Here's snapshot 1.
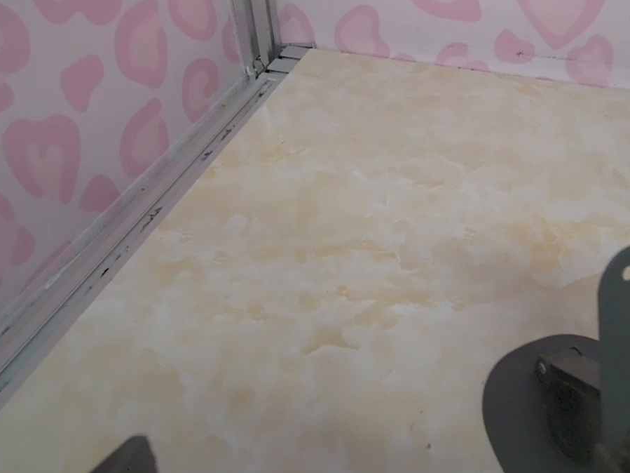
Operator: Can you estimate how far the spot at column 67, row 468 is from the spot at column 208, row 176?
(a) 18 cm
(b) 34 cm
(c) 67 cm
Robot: (a) 18 cm
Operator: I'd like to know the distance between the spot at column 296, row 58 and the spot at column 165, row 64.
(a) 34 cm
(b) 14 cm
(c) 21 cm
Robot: (b) 14 cm
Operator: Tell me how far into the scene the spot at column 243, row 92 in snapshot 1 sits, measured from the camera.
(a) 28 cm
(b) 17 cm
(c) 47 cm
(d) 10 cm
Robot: (c) 47 cm
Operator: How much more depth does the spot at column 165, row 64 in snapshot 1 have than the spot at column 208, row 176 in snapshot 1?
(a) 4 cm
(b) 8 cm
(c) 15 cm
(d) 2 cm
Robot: (b) 8 cm
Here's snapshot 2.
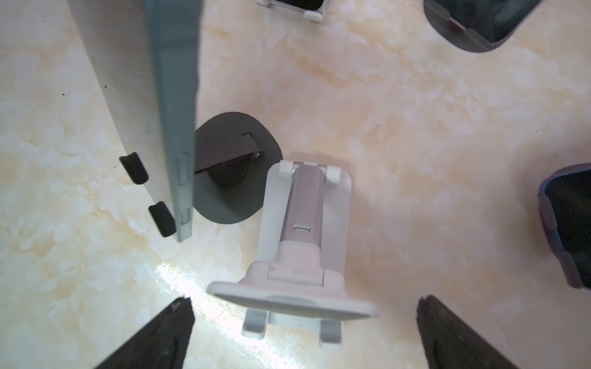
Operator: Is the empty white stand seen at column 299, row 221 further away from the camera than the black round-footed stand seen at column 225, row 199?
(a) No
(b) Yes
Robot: (a) No
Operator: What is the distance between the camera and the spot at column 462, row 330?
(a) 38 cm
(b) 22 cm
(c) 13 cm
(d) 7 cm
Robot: (d) 7 cm
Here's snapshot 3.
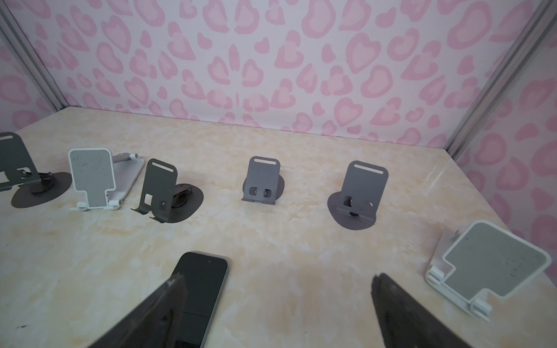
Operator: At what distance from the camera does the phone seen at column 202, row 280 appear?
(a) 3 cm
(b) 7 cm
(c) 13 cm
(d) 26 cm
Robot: (d) 26 cm
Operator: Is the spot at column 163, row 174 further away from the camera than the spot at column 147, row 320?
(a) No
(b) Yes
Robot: (b) Yes
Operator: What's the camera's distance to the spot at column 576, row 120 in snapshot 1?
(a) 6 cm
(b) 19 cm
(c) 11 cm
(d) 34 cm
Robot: (d) 34 cm
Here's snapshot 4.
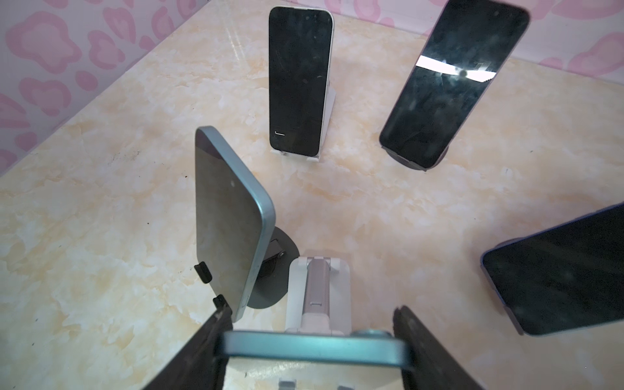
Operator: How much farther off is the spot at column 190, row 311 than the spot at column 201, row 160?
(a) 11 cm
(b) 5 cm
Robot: (a) 11 cm
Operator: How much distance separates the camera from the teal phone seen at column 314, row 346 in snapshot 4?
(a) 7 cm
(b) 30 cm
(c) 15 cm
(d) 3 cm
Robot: (a) 7 cm
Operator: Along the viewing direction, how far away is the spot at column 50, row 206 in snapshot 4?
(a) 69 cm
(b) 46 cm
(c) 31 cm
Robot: (c) 31 cm
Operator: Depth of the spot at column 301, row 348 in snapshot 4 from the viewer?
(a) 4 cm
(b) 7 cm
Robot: (b) 7 cm
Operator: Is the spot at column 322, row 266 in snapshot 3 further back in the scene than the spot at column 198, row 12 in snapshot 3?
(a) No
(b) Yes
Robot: (a) No
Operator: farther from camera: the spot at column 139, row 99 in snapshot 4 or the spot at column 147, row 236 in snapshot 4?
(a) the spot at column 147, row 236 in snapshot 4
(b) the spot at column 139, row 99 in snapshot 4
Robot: (b) the spot at column 139, row 99 in snapshot 4
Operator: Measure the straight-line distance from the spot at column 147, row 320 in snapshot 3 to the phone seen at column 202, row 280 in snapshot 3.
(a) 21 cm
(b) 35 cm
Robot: (a) 21 cm
